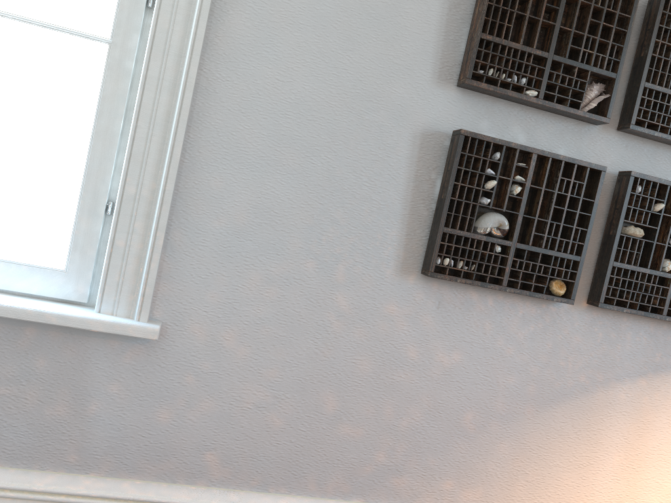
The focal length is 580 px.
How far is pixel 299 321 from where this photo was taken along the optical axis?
5.22ft

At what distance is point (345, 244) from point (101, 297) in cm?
65

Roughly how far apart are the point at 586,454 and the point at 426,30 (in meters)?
1.37

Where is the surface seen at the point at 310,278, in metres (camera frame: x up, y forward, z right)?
(-0.08, 1.59, -0.07)

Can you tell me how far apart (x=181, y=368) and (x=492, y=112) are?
3.69 ft

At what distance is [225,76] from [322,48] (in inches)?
10.8

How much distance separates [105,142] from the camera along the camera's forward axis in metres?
1.49

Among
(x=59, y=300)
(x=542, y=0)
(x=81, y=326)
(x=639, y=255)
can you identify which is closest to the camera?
(x=81, y=326)

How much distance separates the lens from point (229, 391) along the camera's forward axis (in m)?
1.56

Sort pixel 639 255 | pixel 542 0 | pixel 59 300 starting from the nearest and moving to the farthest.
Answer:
pixel 59 300, pixel 542 0, pixel 639 255

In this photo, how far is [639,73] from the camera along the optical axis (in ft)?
5.64

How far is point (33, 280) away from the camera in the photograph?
58.1 inches

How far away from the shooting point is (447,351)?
1693mm

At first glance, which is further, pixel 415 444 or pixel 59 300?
pixel 415 444

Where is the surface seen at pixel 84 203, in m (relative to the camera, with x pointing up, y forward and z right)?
(0.11, 1.49, -0.64)

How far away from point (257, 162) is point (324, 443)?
2.62ft

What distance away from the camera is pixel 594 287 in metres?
1.76

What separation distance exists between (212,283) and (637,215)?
4.16ft

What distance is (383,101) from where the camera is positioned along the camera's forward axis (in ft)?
5.28

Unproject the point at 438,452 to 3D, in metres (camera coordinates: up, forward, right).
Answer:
(-0.60, 1.71, 0.30)

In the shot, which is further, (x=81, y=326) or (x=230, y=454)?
(x=230, y=454)

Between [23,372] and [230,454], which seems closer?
[23,372]

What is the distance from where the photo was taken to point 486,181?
1665 millimetres
